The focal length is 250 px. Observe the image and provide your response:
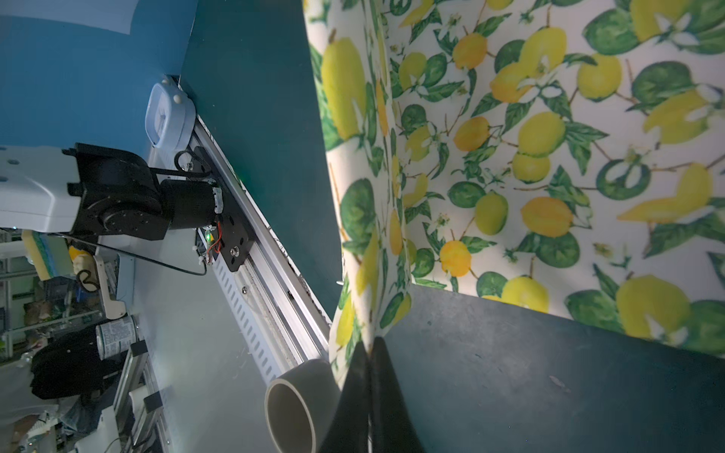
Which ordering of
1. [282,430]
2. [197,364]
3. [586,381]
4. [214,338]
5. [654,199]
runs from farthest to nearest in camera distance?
[197,364]
[214,338]
[282,430]
[586,381]
[654,199]

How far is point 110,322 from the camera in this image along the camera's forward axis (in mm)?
611

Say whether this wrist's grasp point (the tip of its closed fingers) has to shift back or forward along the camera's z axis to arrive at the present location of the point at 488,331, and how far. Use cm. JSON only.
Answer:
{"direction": "forward", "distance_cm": 7.7}

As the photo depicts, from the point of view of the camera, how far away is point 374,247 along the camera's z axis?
88 mm

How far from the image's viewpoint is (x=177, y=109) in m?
0.404

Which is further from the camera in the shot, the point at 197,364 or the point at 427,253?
the point at 197,364

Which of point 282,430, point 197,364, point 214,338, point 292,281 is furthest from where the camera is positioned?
point 197,364

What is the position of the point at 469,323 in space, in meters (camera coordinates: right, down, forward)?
(0.077, 0.069, 0.179)

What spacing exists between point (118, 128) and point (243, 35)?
1.231 feet

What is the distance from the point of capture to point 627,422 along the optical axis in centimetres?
13.4

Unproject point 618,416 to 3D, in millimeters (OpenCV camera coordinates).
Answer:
(138, 99, 136)

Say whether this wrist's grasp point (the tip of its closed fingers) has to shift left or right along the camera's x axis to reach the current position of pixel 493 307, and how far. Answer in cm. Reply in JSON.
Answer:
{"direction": "right", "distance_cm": 8.4}

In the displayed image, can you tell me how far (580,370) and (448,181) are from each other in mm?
128

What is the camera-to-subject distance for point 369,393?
0.072m

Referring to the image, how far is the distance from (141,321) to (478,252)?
0.784m

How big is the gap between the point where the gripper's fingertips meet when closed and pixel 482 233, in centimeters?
11.3

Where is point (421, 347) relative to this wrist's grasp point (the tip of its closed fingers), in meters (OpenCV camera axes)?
(0.043, 0.044, 0.106)

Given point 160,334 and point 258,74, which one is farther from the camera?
point 160,334

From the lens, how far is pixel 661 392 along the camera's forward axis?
0.416ft

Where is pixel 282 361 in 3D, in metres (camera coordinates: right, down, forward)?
(-0.092, 0.156, 0.297)

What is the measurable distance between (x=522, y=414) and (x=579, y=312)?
7.4 centimetres

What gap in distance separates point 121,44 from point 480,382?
26.58 inches

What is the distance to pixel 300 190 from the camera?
0.278 m

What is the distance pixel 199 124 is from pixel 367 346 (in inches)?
18.54

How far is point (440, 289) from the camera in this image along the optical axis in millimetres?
190

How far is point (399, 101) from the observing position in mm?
201

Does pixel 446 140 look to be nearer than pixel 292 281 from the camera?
Yes
